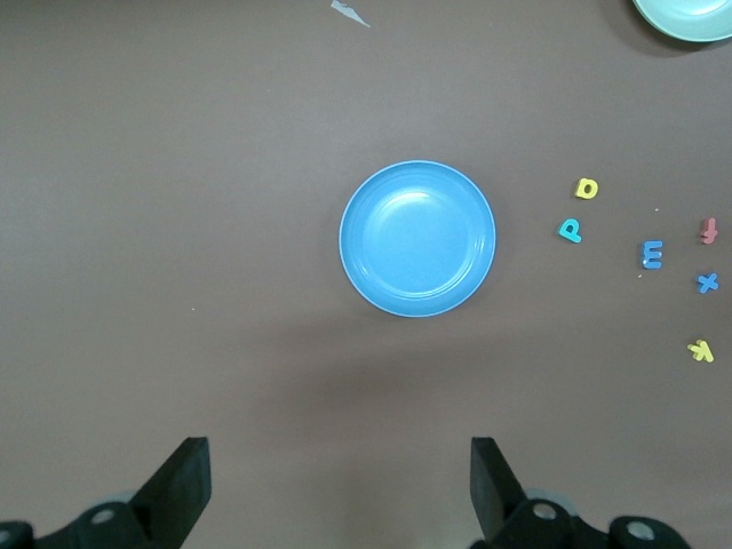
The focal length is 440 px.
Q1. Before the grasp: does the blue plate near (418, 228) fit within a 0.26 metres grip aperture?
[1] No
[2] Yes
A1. [2]

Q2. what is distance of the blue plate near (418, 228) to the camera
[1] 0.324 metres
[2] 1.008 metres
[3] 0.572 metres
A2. [3]

